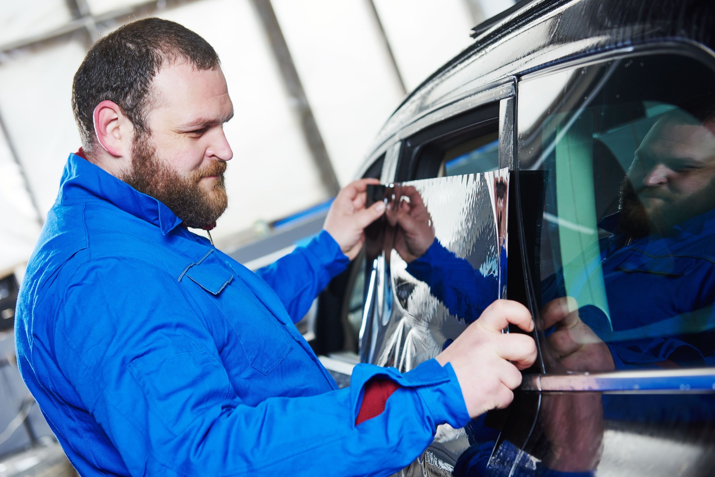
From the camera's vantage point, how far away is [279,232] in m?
6.20

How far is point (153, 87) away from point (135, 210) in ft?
0.88

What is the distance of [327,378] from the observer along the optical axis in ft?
4.17

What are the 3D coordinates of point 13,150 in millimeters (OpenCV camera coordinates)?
(-3697, -949, 5836)

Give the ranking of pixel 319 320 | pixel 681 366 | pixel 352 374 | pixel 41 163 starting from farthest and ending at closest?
pixel 41 163 → pixel 319 320 → pixel 352 374 → pixel 681 366

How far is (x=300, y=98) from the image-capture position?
255 inches

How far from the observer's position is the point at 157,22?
4.12 ft

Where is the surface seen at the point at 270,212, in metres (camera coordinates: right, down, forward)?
(-1.04, -0.32, 6.49)

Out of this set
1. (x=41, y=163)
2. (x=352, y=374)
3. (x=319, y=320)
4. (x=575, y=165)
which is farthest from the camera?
(x=41, y=163)

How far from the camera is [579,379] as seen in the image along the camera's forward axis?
0.81m

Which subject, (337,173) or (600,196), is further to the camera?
(337,173)

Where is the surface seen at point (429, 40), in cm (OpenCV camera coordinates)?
(89, -244, 668)

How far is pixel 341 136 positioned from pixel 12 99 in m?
3.60

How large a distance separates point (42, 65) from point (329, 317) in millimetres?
5206

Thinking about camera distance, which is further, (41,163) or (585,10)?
(41,163)

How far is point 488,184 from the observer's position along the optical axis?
993 mm

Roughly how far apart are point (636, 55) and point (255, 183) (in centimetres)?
591

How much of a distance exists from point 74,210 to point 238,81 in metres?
5.56

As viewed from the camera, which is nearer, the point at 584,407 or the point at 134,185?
the point at 584,407

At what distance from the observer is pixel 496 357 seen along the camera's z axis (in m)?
0.87

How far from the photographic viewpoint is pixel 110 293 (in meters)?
0.92

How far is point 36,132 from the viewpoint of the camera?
5805 millimetres

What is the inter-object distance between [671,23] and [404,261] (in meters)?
0.82
